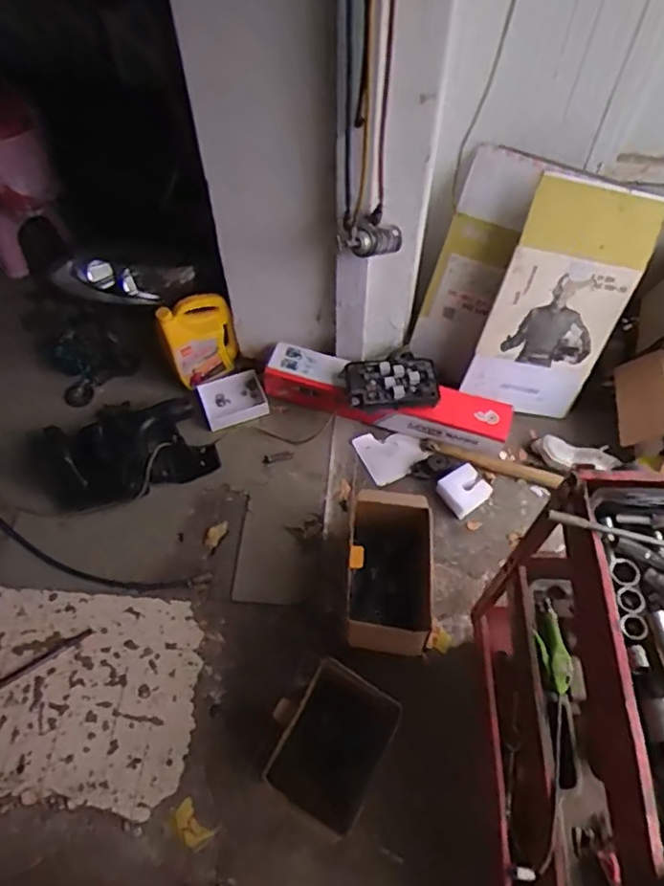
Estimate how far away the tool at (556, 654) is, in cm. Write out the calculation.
Edges: (544, 598), (564, 697)
True size across the line of sight ≈ 16.9 cm
Apparent size = sqrt((564 - 544)^2 + (697 - 598)^2) = 101 px
Focal length ≈ 630 px
Distance = focal length * true size / apparent size = 630 * 16.9 / 101 = 105.4 cm
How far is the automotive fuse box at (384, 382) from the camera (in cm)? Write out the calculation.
Edges: (344, 385), (437, 378)
True size across the line of sight ≈ 25.5 cm
Apparent size = sqrt((437 - 344)^2 + (385 - 378)^2) = 93 px
Distance = focal length * true size / apparent size = 630 * 25.5 / 93 = 172.7 cm
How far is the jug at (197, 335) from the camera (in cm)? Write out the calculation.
Edges: (184, 297), (216, 377)
True size across the line of sight ≈ 24.3 cm
Apparent size = sqrt((216 - 184)^2 + (377 - 297)^2) = 86 px
Distance = focal length * true size / apparent size = 630 * 24.3 / 86 = 178.0 cm
